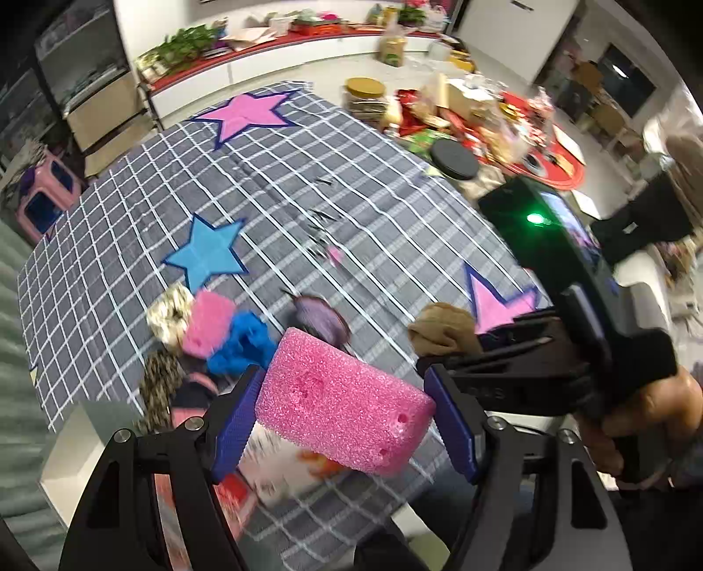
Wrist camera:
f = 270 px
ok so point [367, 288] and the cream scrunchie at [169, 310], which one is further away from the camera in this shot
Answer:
point [367, 288]
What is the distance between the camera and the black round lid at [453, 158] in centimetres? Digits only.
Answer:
42.6
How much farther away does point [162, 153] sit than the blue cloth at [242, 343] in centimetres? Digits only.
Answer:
10.9
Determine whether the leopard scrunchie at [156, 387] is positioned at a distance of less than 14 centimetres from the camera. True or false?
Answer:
false
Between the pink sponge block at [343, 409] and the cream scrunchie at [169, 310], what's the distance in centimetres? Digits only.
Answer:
24.5
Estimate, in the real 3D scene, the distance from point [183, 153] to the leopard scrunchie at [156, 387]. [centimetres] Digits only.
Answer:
39.8
